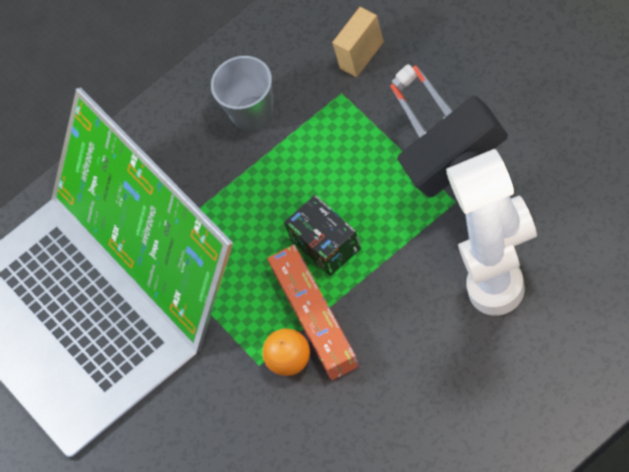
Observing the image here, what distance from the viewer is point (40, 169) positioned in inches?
171.45

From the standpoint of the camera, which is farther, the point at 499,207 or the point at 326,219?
the point at 326,219

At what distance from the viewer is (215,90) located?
3.406m

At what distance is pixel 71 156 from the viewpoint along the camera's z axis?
11.069 feet

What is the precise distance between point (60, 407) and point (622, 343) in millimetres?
792

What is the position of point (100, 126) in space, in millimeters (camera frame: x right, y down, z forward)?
(-302, -155, 3292)

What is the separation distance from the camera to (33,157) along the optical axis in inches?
172.03

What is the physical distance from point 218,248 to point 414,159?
0.300 metres

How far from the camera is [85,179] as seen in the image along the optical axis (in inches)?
132.49

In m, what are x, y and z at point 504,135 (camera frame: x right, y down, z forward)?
(0.262, -0.139, 3.218)

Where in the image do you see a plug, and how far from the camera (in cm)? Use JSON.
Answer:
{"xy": [405, 77], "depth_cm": 329.9}

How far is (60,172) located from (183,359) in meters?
0.347

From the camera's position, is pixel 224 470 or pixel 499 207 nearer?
pixel 499 207

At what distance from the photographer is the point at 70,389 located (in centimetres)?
329.8

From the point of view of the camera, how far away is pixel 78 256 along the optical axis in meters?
3.396

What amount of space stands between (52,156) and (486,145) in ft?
4.463

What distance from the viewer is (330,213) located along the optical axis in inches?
130.25
